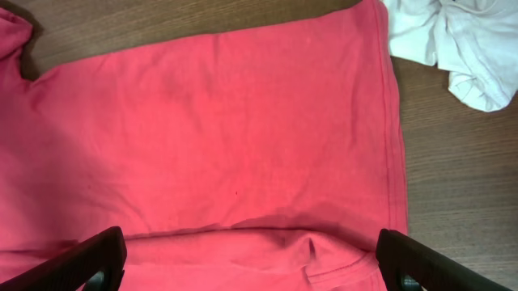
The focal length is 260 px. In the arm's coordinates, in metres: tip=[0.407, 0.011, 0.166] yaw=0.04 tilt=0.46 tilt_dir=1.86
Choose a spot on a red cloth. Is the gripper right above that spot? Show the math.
Red cloth: pixel (211, 141)
Spot straight below the gripper: (277, 181)
Gap right in the image ≈ -0.070 m
Gap up in the image ≈ 0.041 m
Image right, in the arm's axes = (cos(yaw), sin(yaw)) = (cos(0.04), sin(0.04)) = (0.999, 0.040)
Image up, in the arm's axes = (-sin(yaw), cos(yaw)) = (-0.040, 0.999)
Move = gap right × image right + gap up × image up = -0.070 × (0.999, 0.040) + 0.041 × (-0.040, 0.999) = (-0.072, 0.038) m
Target = tip + move = (0.407, 0.011) + (-0.072, 0.038) = (0.335, 0.049) m
Distance to move = √((-0.072)² + 0.038²) = 0.081 m
Lined up (within 0.02 m)? 0.081 ≥ 0.02, so no
